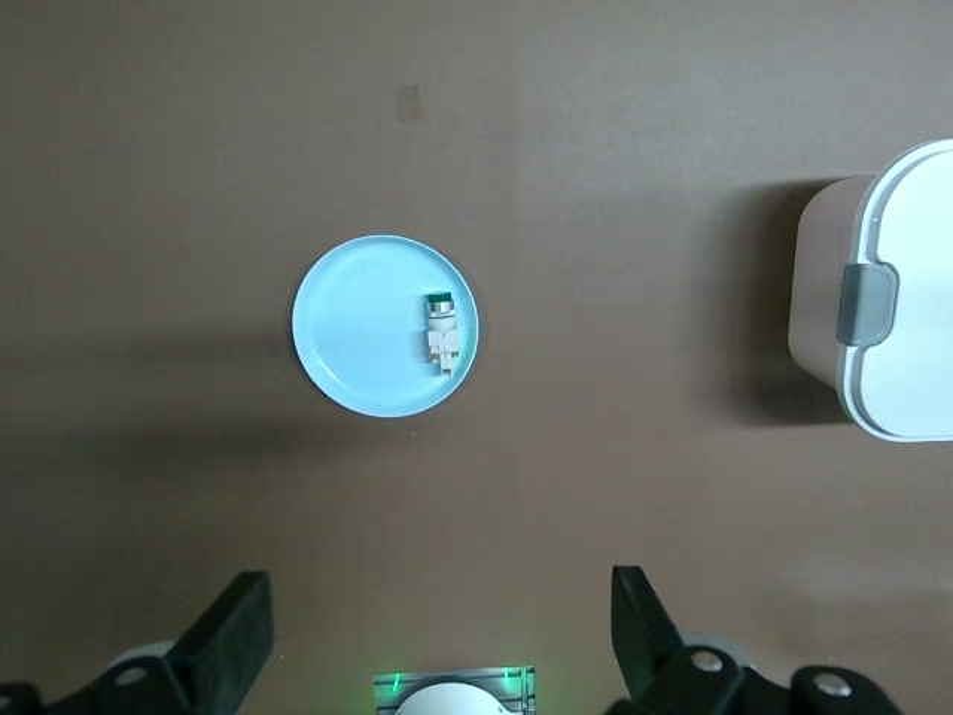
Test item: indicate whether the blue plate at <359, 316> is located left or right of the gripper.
Left.
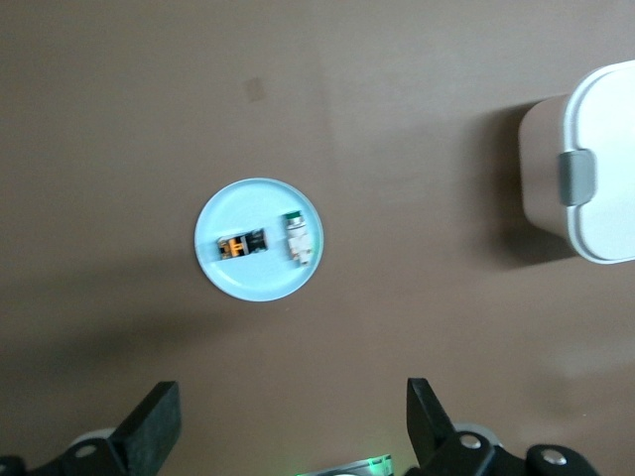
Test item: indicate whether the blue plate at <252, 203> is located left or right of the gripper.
Left.
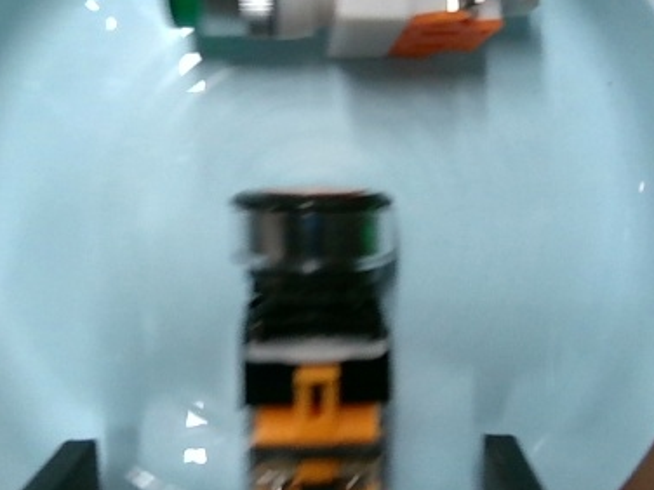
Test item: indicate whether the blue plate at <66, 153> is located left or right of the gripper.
Left.
